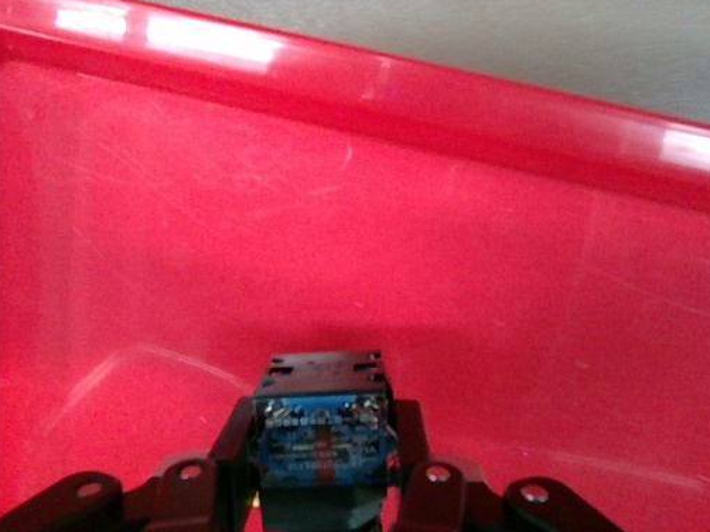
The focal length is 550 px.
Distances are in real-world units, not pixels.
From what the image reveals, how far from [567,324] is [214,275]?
11.6 cm

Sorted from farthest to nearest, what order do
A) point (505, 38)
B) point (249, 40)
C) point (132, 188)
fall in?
point (132, 188)
point (505, 38)
point (249, 40)

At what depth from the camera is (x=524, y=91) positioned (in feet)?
0.409

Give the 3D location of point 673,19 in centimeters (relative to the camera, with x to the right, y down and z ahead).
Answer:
(8.6, -6.7, 14.4)

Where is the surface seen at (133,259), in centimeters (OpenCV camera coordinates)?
(-7.3, -0.2, 18.1)

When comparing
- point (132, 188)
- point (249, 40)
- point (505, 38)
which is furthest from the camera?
point (132, 188)

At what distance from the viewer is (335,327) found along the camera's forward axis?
0.600ft

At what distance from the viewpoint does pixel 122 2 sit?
127 mm

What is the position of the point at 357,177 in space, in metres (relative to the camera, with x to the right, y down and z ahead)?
(0.001, -0.027, 0.165)

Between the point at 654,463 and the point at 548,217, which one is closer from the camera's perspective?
the point at 548,217

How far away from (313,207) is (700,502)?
170 millimetres

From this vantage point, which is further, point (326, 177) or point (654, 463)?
point (654, 463)

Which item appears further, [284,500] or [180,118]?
[180,118]

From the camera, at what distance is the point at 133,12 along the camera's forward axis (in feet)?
0.417

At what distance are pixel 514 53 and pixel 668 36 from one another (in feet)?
0.136

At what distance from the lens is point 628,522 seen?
0.198 metres

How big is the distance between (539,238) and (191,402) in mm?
132

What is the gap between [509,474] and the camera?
0.644ft

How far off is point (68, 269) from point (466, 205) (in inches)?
5.22

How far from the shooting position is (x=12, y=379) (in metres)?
0.202

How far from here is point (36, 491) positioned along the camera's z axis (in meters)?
0.219

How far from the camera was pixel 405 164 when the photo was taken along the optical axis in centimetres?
16.3

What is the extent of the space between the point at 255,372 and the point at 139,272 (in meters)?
0.052
